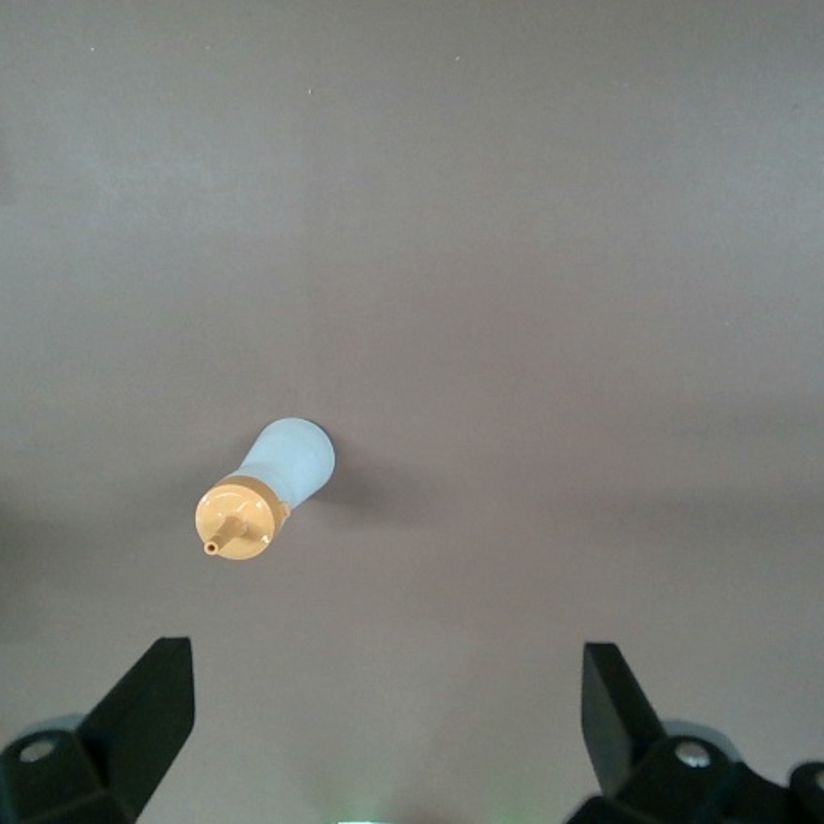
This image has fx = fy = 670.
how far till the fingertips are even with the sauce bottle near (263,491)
27.0 centimeters
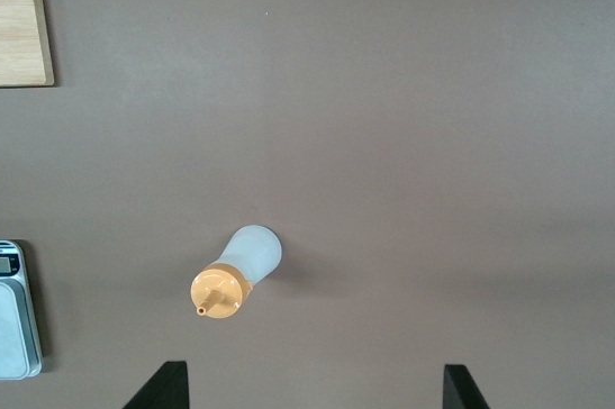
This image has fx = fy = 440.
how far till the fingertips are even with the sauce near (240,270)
28.3 centimeters
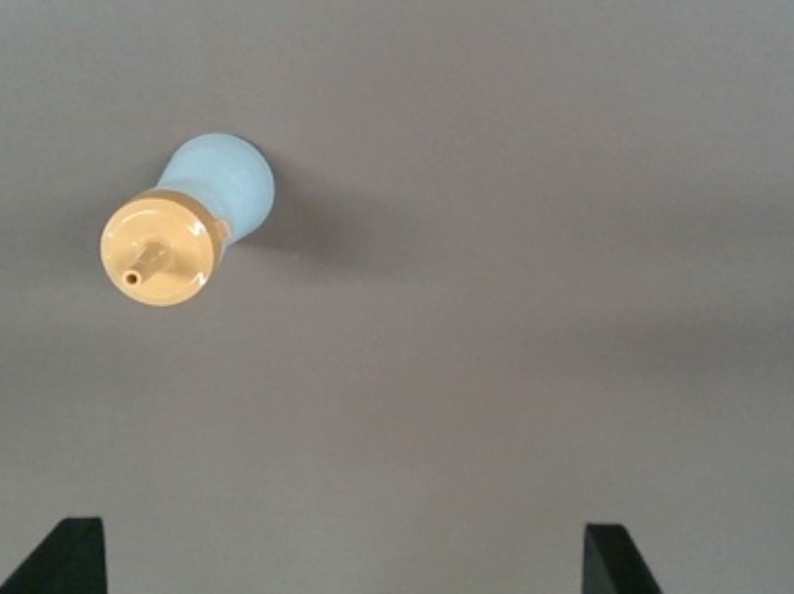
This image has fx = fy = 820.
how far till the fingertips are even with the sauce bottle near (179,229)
21.9 centimeters
